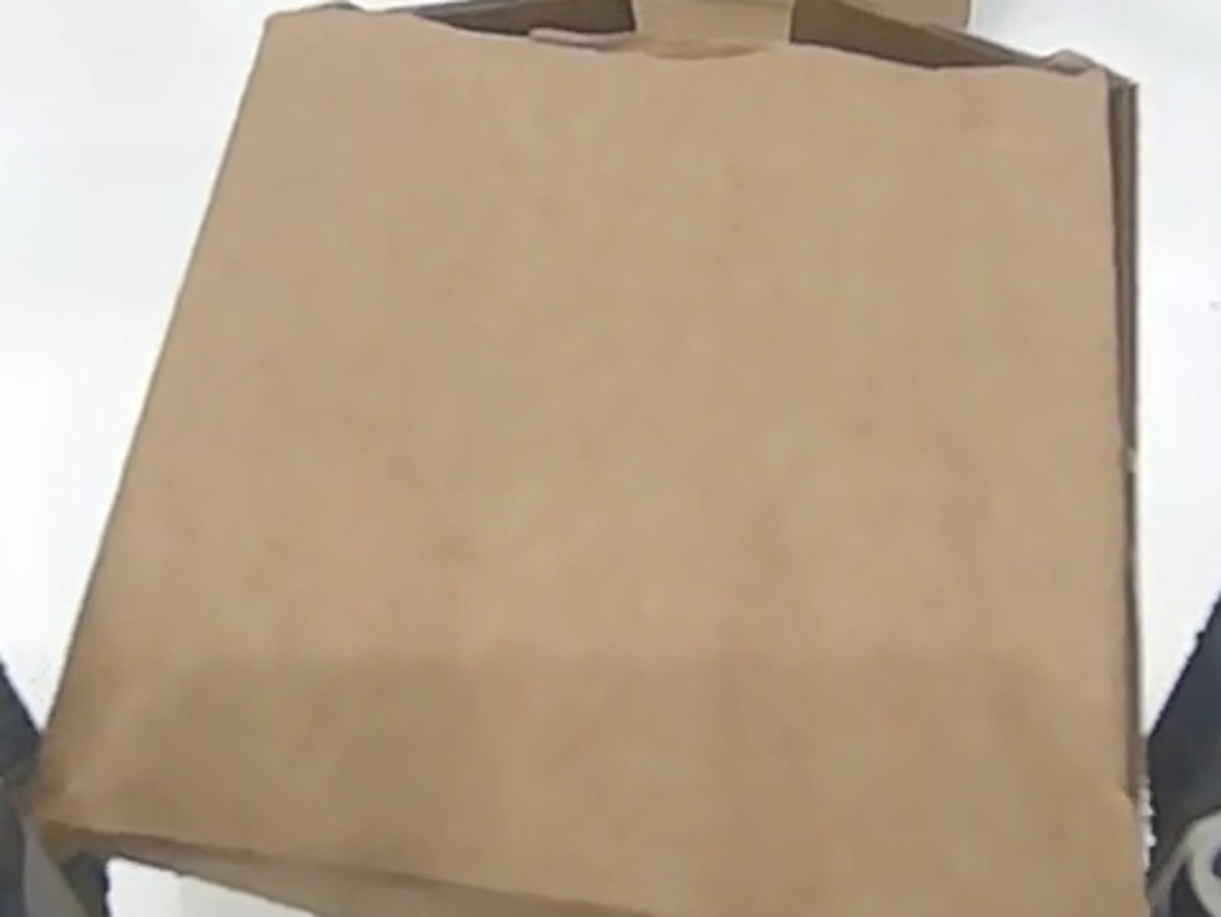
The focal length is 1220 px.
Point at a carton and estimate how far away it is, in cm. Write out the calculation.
Location: (637, 487)
Edge pixels: (166, 344), (1131, 486)
Apparent size = √((1131 − 166)² + (486 − 344)²) = 975 px
True size ≈ 7.7 cm
Distance = focal length × true size / apparent size = 1220 × 7.7 / 975 = 9.6 cm
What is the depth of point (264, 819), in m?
0.083
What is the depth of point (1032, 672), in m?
0.085
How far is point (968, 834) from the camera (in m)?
0.080
